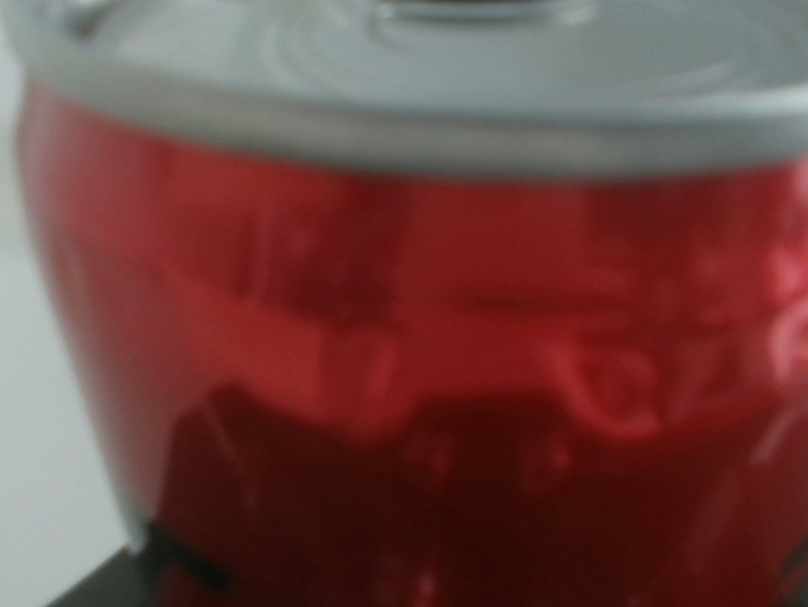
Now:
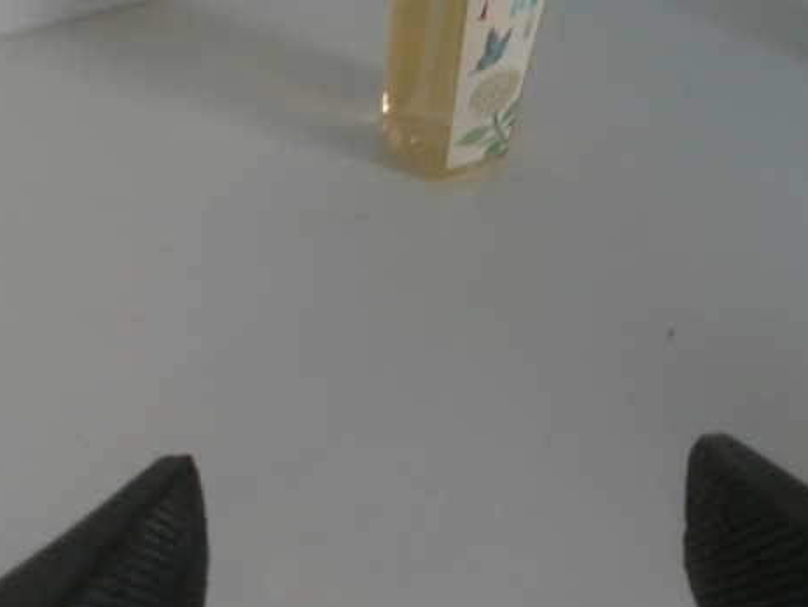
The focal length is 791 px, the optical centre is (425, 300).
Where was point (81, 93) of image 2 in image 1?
out of view
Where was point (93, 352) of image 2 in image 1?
out of view
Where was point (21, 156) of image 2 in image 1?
out of view
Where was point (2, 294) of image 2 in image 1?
out of view
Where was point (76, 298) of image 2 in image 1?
out of view
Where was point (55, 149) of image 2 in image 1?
out of view
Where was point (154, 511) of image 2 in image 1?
on the gripper
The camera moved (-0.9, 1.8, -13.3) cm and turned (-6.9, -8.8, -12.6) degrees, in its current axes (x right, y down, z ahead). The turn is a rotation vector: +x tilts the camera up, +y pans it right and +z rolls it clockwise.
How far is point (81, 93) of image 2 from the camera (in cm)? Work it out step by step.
In image 1: out of view, so can't triangulate
Depth by eye ≈ 42.4 cm
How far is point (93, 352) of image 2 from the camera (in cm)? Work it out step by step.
In image 1: out of view, so can't triangulate
Depth by eye ≈ 32.4 cm
